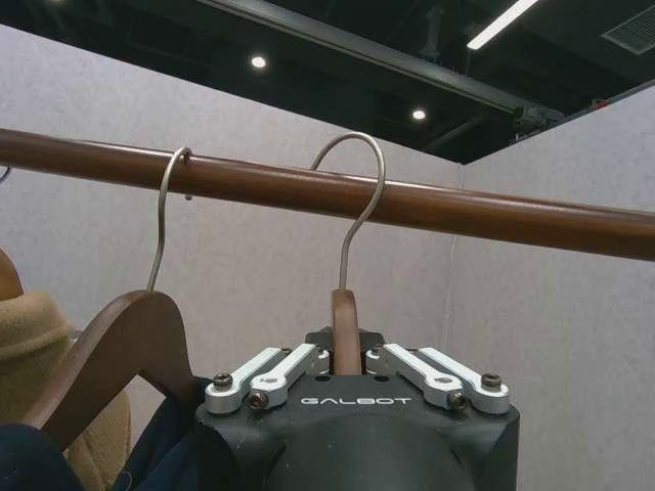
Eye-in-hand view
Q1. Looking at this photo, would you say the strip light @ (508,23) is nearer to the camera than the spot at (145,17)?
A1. Yes.

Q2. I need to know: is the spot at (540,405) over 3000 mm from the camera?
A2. No.

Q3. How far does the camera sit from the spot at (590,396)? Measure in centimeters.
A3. 125.8

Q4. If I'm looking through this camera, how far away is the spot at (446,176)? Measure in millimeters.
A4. 2037

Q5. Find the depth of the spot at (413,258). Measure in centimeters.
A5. 201.3

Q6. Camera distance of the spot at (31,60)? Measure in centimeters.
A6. 163.3

